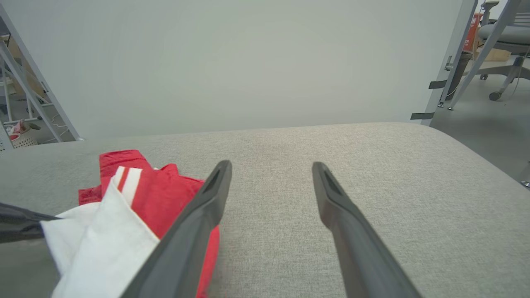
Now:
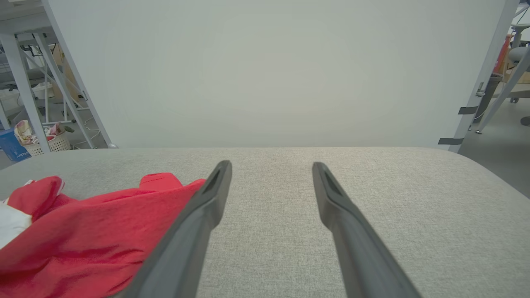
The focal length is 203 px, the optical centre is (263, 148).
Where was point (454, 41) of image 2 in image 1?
[423, 14]
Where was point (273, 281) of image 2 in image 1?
[242, 258]
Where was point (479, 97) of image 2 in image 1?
[448, 70]
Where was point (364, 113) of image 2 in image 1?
[339, 91]
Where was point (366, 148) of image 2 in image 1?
[340, 125]
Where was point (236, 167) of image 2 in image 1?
[208, 150]
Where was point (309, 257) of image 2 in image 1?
[279, 232]
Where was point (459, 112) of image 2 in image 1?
[430, 87]
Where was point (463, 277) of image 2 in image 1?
[429, 239]
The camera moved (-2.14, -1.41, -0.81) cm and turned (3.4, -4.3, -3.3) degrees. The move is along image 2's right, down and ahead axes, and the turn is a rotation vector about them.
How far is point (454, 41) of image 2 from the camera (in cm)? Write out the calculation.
Match in image 1: (423, 14)
Lens distortion: too large to triangulate
Depth ≈ 44.6 cm
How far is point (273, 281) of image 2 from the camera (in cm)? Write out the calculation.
Match in image 1: (242, 258)
Lens distortion: small
Corrected for the turn = (242, 258) rotated by (-3.4, 4.3, 3.3) degrees = (250, 272)
Parallax in x = 250 - 273 = -23 px
Pixels from centre = 250 - 263 = -13 px
Depth = (focal length × move right - pixels from centre × move ahead) / parallax = (203 × (-2.14) - (-13) × (-0.81)) / (-23) = (-434.42 - 10.53) / (-23) = -444.95 / (-23) = 19.3 cm
